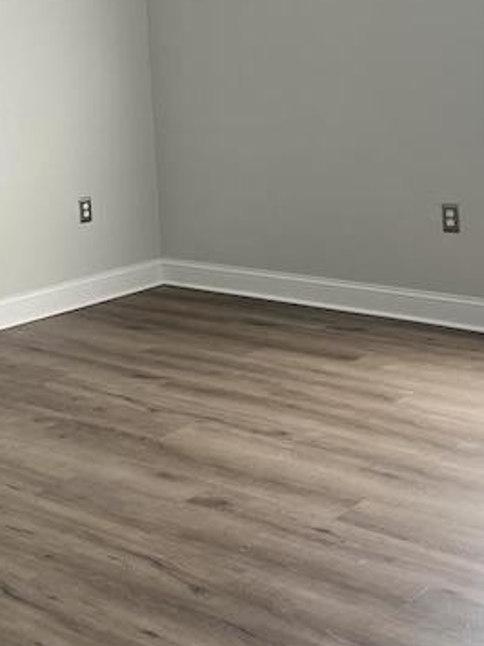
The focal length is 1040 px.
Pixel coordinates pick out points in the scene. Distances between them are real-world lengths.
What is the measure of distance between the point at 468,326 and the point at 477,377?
2.31ft

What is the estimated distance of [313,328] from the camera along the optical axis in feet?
15.6

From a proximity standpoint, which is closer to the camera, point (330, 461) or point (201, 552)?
point (201, 552)

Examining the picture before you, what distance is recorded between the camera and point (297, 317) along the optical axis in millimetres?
4947

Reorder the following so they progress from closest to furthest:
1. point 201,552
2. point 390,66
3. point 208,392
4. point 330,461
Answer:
1. point 201,552
2. point 330,461
3. point 208,392
4. point 390,66

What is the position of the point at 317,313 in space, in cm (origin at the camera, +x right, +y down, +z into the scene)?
(36, -5, 501)

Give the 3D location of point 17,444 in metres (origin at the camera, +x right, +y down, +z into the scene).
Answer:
(-0.73, 0.39, 3.44)

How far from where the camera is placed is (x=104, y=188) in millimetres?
5338

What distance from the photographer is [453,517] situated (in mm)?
2833

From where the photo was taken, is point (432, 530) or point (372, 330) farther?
point (372, 330)

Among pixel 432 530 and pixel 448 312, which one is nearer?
pixel 432 530

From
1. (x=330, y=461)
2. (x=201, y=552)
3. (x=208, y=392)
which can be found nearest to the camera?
(x=201, y=552)

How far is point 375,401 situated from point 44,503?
1297 millimetres

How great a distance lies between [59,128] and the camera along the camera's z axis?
16.5 feet

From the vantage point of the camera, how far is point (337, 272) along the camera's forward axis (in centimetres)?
506

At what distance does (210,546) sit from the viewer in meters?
2.70

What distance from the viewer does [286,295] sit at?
524 centimetres

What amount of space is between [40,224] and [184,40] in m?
1.23

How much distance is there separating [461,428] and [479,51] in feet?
5.74

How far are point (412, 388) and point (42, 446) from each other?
4.44 feet

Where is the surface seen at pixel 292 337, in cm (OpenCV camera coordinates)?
(22, 6, 460)

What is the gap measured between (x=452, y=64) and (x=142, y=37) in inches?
70.6

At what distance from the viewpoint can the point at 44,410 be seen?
3766 mm
